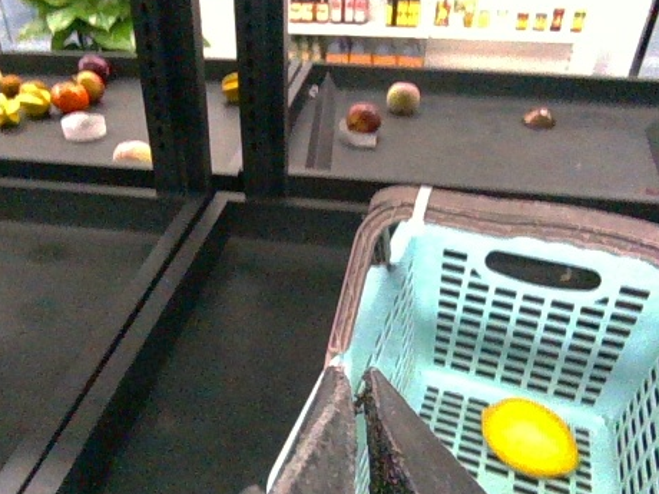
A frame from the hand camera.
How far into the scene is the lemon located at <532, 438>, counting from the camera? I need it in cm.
Approximately 53.7 centimeters.
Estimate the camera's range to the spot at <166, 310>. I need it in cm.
Approximately 67.5 centimeters.
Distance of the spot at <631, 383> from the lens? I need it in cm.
Approximately 57.4 centimeters.
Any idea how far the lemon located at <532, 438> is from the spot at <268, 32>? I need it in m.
Approximately 0.604 meters.
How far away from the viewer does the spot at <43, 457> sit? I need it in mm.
Approximately 485 millimeters.
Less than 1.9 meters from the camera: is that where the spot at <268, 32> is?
Yes.
